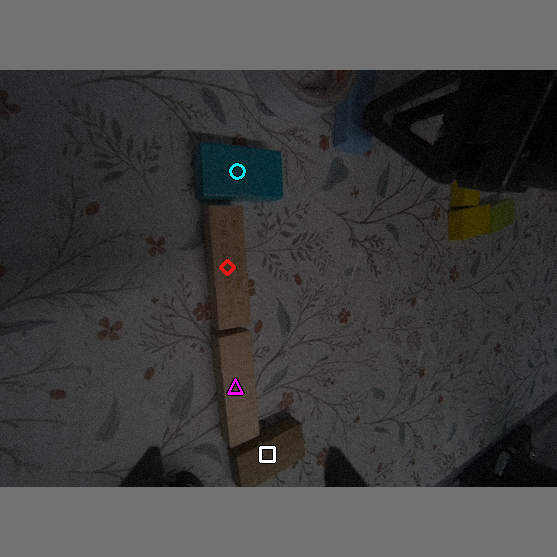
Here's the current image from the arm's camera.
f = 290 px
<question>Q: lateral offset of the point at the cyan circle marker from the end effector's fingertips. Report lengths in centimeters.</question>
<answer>0.3 left</answer>
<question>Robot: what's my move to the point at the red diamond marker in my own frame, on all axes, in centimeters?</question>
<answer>1.0 left, 2.2 up and 11.1 forward</answer>
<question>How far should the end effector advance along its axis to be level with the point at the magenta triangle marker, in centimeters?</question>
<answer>8.7</answer>
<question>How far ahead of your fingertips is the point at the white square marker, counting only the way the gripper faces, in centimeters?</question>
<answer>7.8</answer>
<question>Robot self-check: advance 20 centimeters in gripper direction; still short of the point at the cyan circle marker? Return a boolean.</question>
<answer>false</answer>
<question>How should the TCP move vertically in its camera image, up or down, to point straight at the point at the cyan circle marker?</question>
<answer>up</answer>
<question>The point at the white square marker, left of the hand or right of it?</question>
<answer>right</answer>
